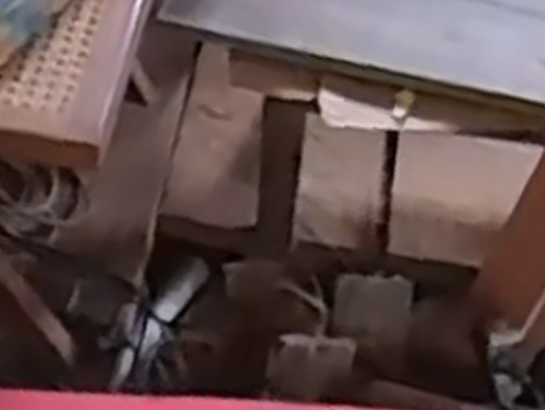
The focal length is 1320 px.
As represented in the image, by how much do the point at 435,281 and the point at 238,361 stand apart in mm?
273

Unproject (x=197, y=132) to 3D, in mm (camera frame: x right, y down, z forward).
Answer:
(-101, -98, 1785)

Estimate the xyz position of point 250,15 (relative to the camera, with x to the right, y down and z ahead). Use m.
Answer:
(-0.023, -0.204, 1.424)

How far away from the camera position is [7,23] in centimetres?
125.3

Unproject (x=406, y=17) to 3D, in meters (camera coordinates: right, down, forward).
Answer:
(0.144, -0.202, 1.434)

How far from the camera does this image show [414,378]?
1.647 meters

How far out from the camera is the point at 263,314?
5.587 feet

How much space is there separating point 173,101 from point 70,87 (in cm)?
54.8

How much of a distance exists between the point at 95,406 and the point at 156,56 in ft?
2.750

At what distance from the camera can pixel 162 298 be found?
1681 millimetres

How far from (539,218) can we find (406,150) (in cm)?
36.9

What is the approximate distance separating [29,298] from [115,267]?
223mm

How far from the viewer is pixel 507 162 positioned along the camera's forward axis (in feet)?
5.437

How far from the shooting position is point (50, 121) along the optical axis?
123.1 centimetres

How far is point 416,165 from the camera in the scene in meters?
1.748

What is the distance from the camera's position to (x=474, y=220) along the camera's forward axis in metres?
1.697

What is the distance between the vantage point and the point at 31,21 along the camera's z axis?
1285 millimetres

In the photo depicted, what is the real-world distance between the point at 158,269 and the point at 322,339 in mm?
226
